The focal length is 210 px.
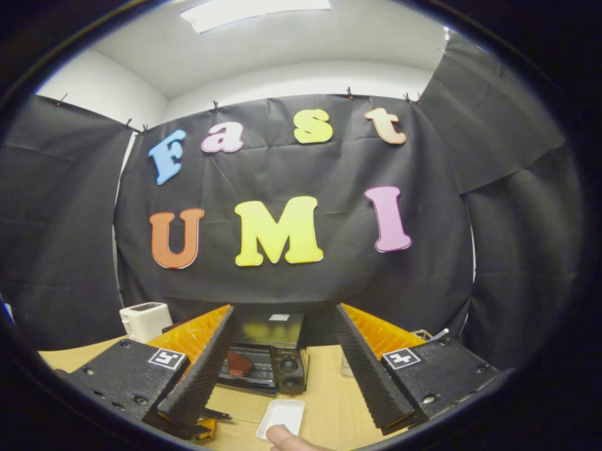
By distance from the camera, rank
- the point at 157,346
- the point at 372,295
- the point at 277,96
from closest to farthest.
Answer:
the point at 157,346
the point at 372,295
the point at 277,96

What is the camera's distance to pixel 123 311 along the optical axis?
472mm

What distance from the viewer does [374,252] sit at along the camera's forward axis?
747 millimetres

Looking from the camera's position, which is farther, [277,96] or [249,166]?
[277,96]

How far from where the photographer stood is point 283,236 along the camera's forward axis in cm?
79.7

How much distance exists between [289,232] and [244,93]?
57.21 inches

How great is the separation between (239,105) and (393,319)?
151.7 centimetres

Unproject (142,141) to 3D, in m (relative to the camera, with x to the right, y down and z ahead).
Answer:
(-1.088, -0.689, 0.962)

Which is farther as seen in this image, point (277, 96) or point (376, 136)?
point (277, 96)

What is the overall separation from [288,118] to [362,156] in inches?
18.70

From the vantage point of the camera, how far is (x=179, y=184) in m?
0.875

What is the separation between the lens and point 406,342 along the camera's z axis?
82 millimetres

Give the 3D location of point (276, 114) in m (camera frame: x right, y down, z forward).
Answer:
(-0.124, -0.712, 0.970)

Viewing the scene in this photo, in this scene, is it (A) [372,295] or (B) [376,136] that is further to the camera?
(B) [376,136]

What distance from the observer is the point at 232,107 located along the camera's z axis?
3.270ft

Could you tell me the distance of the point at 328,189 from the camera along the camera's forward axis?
84.0 cm

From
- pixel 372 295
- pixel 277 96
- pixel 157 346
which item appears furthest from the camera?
pixel 277 96

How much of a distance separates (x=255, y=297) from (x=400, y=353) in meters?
0.740

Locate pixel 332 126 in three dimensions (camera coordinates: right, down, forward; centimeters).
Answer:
(17.6, -58.5, 92.7)

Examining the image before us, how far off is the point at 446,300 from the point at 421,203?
50.8 cm

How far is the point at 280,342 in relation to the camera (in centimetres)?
33.8

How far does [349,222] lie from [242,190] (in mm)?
488

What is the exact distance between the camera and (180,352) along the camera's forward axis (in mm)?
66
